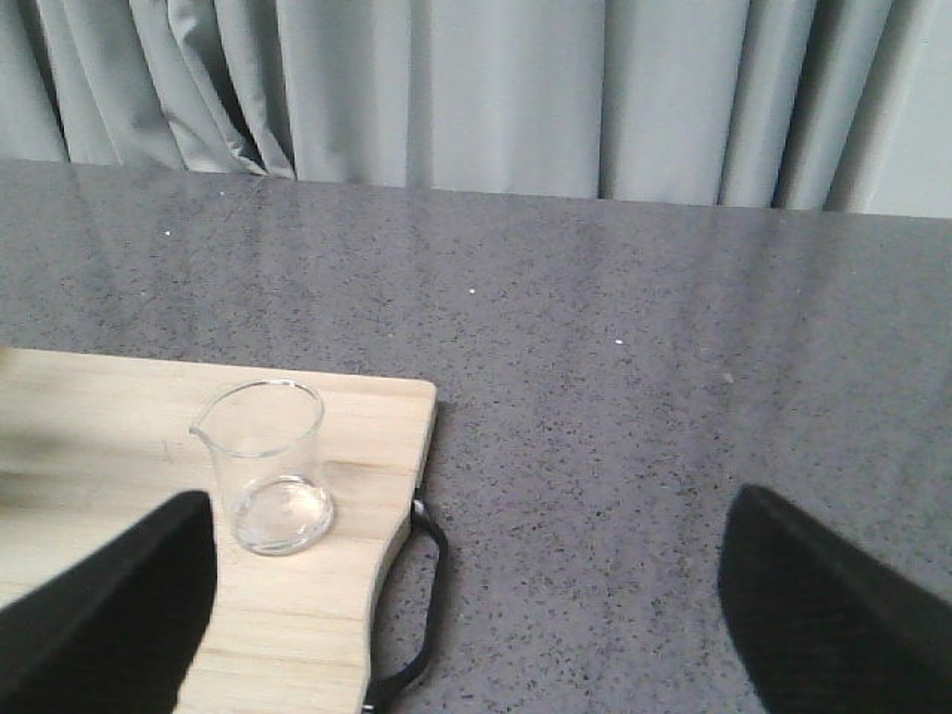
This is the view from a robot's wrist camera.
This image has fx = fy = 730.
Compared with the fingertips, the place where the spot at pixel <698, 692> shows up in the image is lower.
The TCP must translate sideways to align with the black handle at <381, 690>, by 3.5cm left.
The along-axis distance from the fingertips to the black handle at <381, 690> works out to 10.7cm.
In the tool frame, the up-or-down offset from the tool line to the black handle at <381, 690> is 14.2cm down.
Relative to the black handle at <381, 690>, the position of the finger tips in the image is higher.
